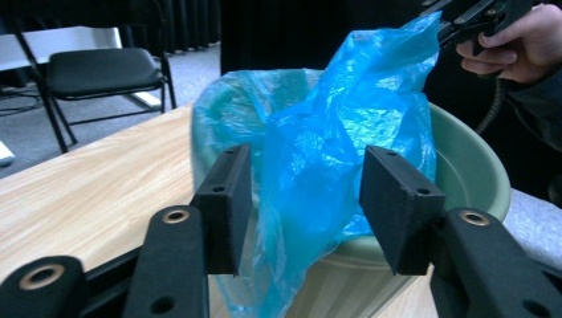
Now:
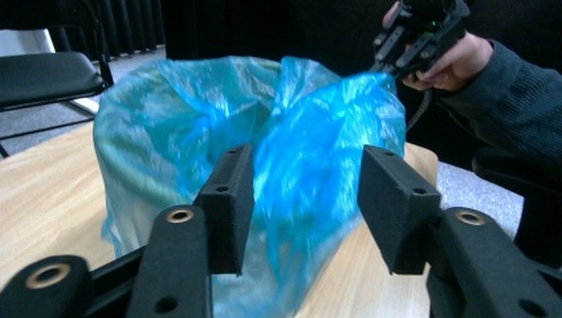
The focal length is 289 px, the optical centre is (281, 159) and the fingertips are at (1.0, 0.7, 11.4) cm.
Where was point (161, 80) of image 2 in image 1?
[240, 91]
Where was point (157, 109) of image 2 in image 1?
[236, 120]
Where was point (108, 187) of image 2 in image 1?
[197, 180]
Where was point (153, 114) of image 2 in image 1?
[233, 125]
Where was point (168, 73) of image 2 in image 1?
[247, 84]
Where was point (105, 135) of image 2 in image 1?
[203, 143]
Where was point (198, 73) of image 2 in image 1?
[273, 85]
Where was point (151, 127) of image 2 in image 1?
[233, 138]
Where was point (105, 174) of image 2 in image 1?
[198, 171]
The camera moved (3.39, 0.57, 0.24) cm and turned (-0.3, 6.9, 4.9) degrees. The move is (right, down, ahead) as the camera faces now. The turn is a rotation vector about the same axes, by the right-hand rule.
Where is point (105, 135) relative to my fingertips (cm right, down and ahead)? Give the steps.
In image 1: (203, 143)
Lens distortion: small
Corrected for the turn = (203, 143) rotated by (0.3, -6.9, -4.9) degrees = (163, 149)
Parallax in x = 163 − 105 = 58 px
Pixels from centre = 163 − 281 = -118 px
Depth = (focal length × move right − pixels from centre × move ahead) / parallax = (289 × 3.39 − (-118) × 0.24) / 58 = (979.71 − (-28.32)) / 58 = 1008.03 / 58 = 17.4 cm
Right of the camera = (x − centre x) × depth / focal length = (105 − 281) × 17.4 / 289 = -10.6 cm
Down from the camera = (y − centre y) × depth / focal length = (135 − 159) × 17.4 / 289 = -1.4 cm
Offset = (right, down, depth) − fingertips = (-10.6, -1.4, 17.4) − (1.0, 0.7, 11.4) = (-11.6, -2.1, 6.0) cm
Between the fingers? no
